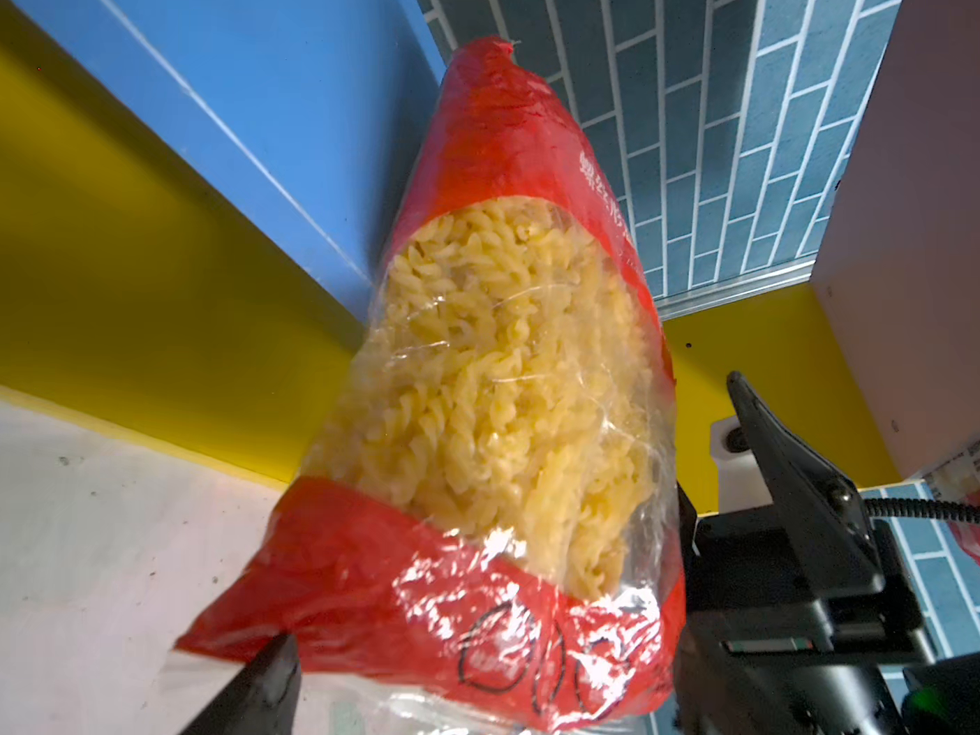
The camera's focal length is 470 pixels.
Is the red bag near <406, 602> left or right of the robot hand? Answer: left
